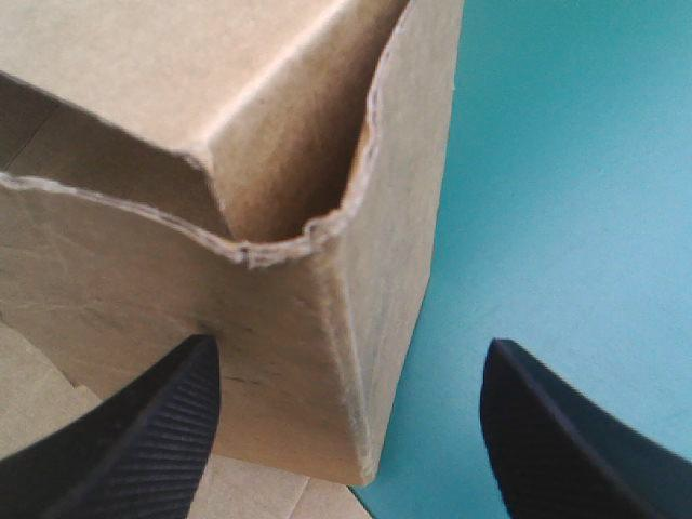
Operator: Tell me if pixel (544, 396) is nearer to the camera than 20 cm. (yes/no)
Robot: Yes.
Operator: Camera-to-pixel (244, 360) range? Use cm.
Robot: Approximately 13.2 cm.
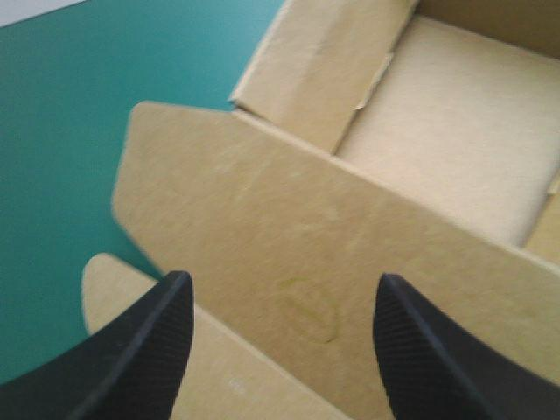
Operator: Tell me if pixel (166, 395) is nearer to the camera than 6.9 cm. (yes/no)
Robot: No.
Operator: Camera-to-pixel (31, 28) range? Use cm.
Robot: Approximately 50.0 cm.
